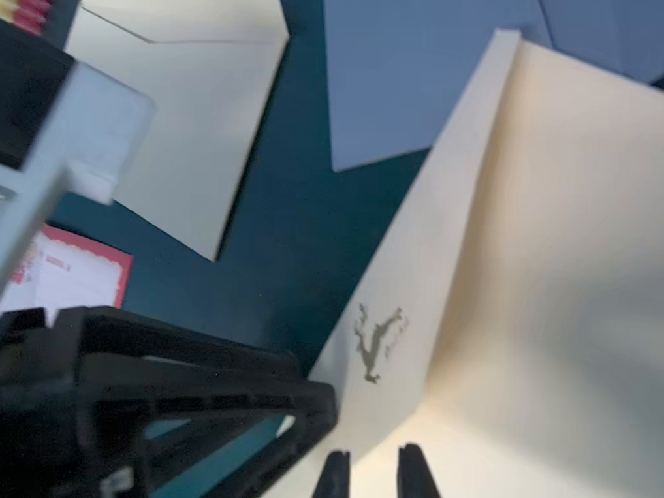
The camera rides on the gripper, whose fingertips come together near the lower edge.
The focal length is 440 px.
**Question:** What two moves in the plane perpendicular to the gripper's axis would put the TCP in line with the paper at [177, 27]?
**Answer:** 11.1 centimetres to the left and 7.1 centimetres up

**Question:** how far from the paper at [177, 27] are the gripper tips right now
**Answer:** 25.9 centimetres

